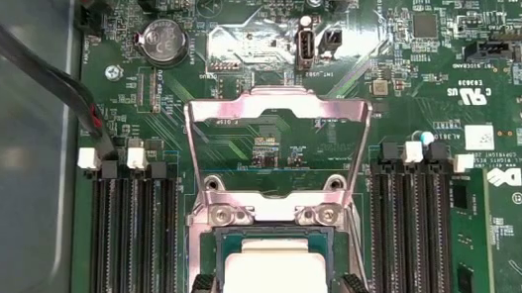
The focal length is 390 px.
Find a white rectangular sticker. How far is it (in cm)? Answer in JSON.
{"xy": [479, 136], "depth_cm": 17.8}
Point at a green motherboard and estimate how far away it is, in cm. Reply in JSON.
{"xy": [451, 69], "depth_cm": 18.2}
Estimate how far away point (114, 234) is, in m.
0.172
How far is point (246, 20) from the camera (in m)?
0.186
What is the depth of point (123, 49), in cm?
18.5
